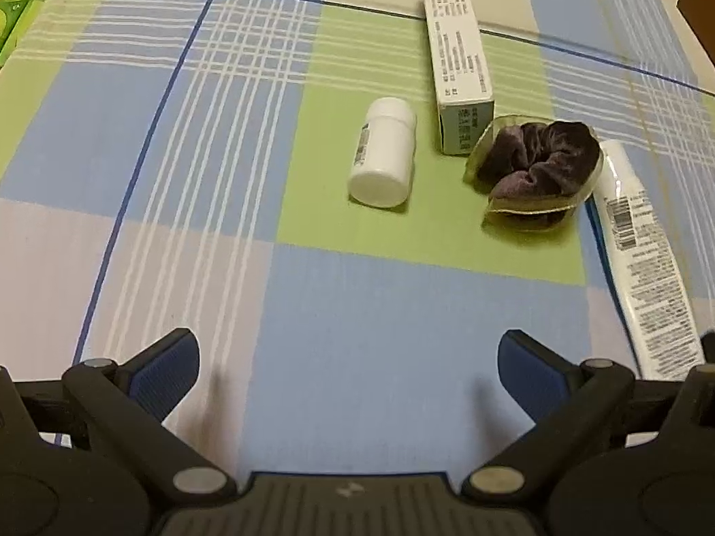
[request] Camera distance of the white tube? Reply in plain English.
[reply] Roughly 219mm.
[request] Check whether the width of the small white bottle is under 10mm. True or false?
[reply] false
[request] What's the 3D distance the checked tabletop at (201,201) to the white tube at (640,256)? Reply in plain English.
[reply] Around 210mm, point to point.
[request] How far does the checked tabletop lie from the point of view of this shot? Reply in plain English.
[reply] Looks like 224mm.
[request] Which is closer to where the photo was taken from, the long carton or the dark scrunchie? Reply in plain English.
[reply] Closer: the dark scrunchie
